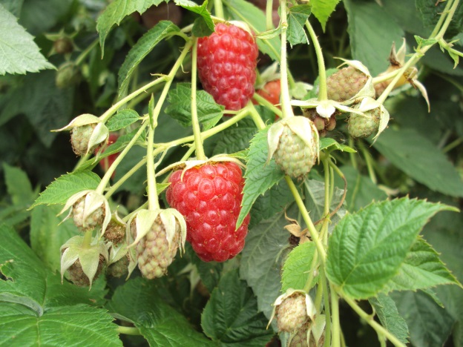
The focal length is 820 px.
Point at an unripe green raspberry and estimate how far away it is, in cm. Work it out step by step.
Location: (156, 249)
Endpoints: (150, 279), (160, 218)
Size in the image = sqrt((160 - 150)^2 + (279 - 218)^2) = 62 px
Physical size: about 1.5 cm
Depth = focal length * physical size / size in the image = 820 * 1.5 / 62 = 19.8 cm
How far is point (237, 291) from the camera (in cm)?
26.8
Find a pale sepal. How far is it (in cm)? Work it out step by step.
Location: (80, 121)
Endpoints: (51, 130), (96, 116)
Size in the image = sqrt((96 - 51)^2 + (130 - 116)^2) = 47 px
Physical size: about 1.3 cm
Depth = focal length * physical size / size in the image = 820 * 1.3 / 47 = 22.7 cm
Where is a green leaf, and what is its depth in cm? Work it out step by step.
Location: (375, 244)
Endpoints: (334, 282), (424, 201)
Size in the image = sqrt((424 - 334)^2 + (282 - 201)^2) = 121 px
Physical size: about 3.0 cm
Depth = focal length * physical size / size in the image = 820 * 3.0 / 121 = 20.3 cm
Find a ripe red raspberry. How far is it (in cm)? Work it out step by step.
Location: (211, 208)
Endpoints: (199, 166), (223, 261)
Size in the image = sqrt((223 - 199)^2 + (261 - 166)^2) = 98 px
Physical size: about 2.7 cm
Depth = focal length * physical size / size in the image = 820 * 2.7 / 98 = 22.6 cm
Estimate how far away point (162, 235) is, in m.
0.20
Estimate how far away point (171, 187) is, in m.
0.23
